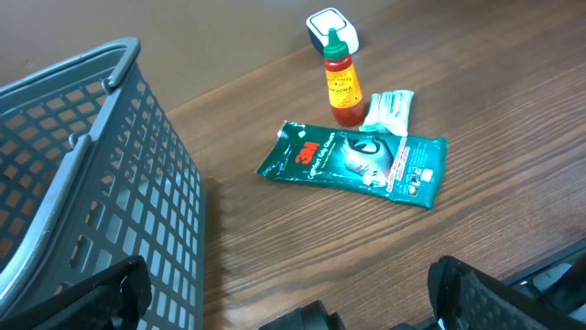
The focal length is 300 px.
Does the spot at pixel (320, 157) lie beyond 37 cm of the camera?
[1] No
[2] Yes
2
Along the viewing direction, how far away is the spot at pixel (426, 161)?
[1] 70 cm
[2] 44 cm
2
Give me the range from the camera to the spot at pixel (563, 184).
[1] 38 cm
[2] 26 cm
1
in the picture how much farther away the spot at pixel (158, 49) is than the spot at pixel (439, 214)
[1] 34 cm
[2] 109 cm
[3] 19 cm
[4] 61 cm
1
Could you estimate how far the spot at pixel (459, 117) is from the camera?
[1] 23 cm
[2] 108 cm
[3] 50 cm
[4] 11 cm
3
